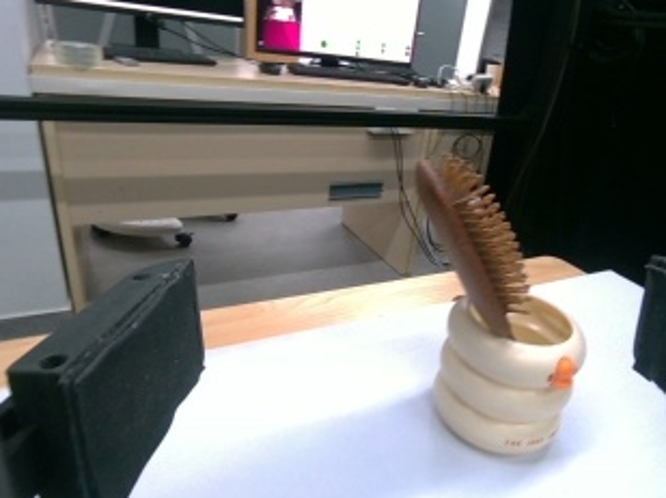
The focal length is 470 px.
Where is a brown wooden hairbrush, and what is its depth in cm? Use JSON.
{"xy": [468, 220], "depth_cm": 28.3}
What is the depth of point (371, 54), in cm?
179.9
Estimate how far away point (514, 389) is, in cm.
32.9
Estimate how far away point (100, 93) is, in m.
1.15
